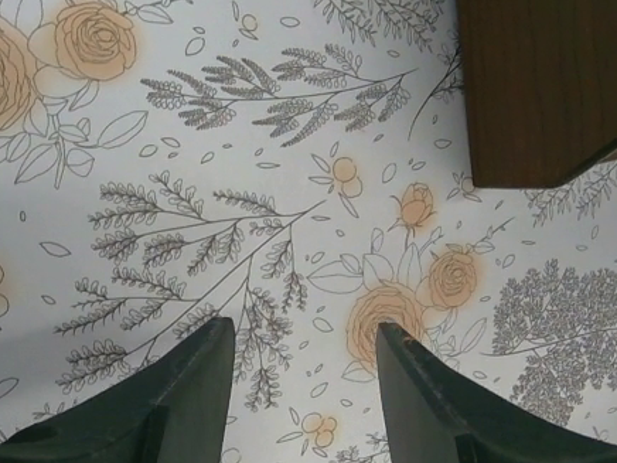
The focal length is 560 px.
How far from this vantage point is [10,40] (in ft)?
0.602

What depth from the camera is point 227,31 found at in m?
0.211

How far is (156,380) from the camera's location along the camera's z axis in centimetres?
9.8

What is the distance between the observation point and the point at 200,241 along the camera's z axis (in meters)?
0.210

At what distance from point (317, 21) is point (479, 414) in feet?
0.595

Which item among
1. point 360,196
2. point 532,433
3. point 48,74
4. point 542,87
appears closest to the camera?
point 532,433

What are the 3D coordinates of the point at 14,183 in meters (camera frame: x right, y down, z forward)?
(-0.098, -0.016, 0.185)

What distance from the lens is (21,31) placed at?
185mm

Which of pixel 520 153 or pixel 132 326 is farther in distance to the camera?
pixel 520 153

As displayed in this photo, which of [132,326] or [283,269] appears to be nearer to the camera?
[132,326]

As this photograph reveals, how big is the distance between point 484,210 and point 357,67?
90 mm

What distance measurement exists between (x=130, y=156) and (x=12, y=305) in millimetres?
65

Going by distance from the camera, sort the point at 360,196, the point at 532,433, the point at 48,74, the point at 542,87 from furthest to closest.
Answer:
the point at 360,196 > the point at 542,87 > the point at 48,74 > the point at 532,433

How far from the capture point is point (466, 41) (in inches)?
9.66

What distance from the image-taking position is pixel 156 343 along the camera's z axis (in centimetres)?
20.5

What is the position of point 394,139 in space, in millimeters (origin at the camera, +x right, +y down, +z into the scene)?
(37, -39, 241)

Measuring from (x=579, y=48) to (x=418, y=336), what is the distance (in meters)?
0.131

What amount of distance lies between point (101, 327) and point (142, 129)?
0.238 feet

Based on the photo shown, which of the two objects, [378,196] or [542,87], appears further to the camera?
[378,196]

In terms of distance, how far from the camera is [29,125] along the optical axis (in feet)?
0.611

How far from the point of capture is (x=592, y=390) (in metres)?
0.295

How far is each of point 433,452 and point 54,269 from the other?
154 millimetres

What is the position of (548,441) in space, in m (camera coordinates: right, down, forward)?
(0.031, 0.027, 0.069)
